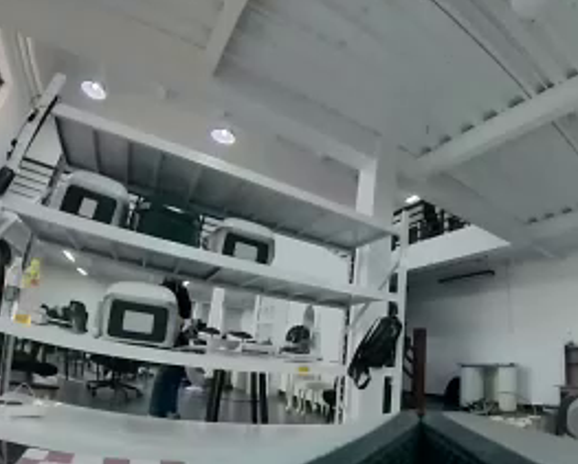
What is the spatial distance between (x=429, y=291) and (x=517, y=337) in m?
2.134

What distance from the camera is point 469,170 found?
9.846 feet

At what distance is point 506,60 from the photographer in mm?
1746

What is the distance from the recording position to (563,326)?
369.2 cm

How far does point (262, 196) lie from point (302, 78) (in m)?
1.133

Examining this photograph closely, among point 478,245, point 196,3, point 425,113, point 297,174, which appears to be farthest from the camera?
point 297,174

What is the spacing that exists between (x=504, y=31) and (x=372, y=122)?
1323 millimetres

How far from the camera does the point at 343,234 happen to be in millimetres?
2258

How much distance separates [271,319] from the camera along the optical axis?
657.5 cm

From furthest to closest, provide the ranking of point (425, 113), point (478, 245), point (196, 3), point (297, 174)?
1. point (297, 174)
2. point (478, 245)
3. point (425, 113)
4. point (196, 3)

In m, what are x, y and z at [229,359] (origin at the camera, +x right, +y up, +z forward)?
(-0.273, -0.537, 1.439)

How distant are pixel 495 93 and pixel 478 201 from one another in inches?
62.42

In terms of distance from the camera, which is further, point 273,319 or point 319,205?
point 273,319

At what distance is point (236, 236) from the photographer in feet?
5.821

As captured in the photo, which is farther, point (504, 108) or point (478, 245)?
point (478, 245)

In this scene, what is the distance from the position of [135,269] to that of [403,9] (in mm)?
2151

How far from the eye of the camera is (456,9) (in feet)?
5.192

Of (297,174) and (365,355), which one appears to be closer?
(365,355)

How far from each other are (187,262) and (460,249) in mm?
4471

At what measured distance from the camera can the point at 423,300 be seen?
6.298 meters

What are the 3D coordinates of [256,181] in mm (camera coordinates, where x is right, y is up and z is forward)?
(-169, 253, 1748)

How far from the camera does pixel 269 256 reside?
1.834m

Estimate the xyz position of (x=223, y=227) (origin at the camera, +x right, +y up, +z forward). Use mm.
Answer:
(-331, 23, 1762)
